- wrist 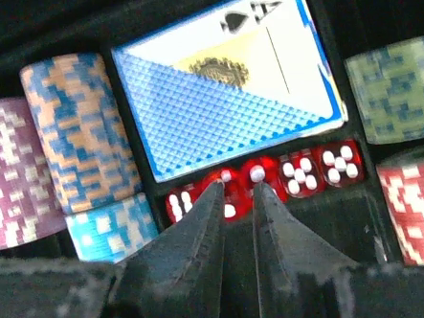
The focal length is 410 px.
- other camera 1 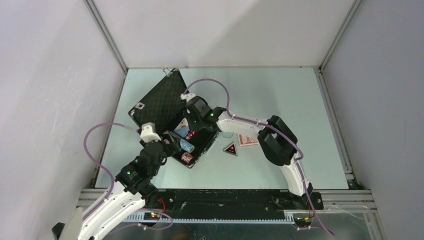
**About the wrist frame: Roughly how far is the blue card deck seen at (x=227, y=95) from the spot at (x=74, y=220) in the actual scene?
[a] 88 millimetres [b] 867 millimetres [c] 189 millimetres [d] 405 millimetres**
[a]

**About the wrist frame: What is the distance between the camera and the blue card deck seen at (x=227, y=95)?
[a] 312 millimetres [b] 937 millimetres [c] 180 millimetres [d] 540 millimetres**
[c]

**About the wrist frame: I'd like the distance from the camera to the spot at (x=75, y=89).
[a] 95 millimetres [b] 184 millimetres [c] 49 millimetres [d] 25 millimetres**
[b]

